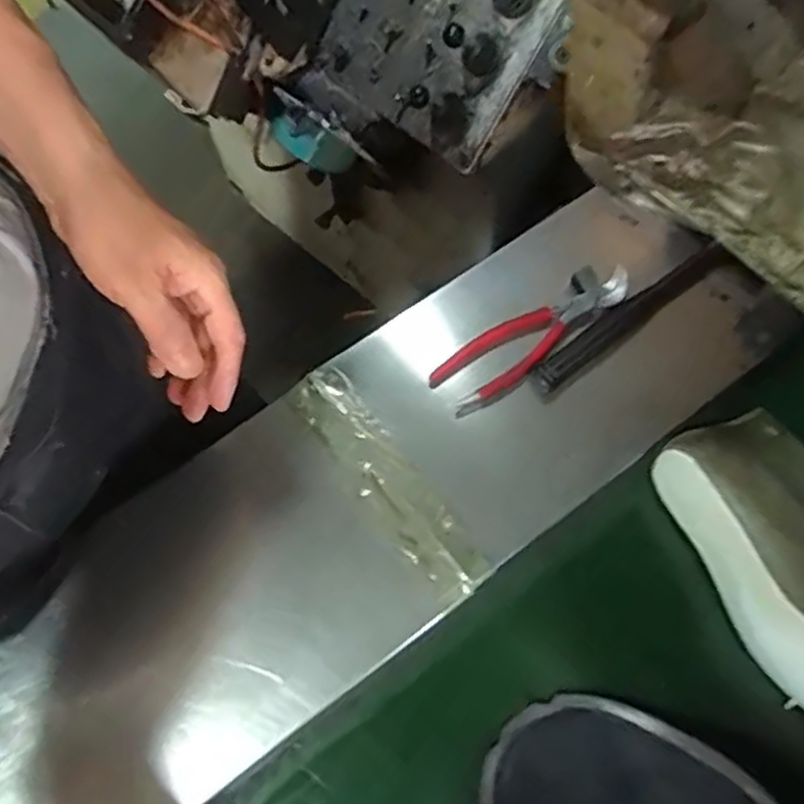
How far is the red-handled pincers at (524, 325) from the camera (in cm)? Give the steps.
Edges: (434, 388), (620, 265)
Physical size: about 18.9 cm
Size in pixels = sqrt((620 - 434)^2 + (388 - 265)^2) = 223 px
Focal length: about 730 px
Depth = focal length * physical size / size in pixels = 730 * 18.9 / 223 = 61.9 cm
